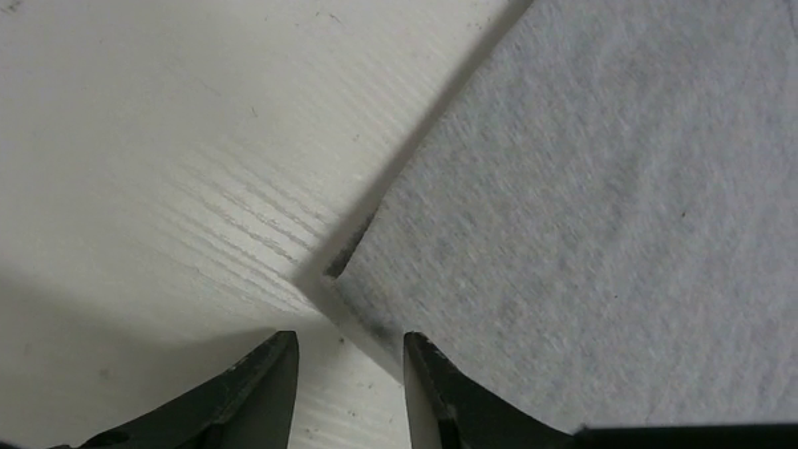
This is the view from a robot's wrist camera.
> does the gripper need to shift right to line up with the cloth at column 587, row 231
Yes
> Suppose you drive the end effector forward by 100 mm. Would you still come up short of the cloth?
No
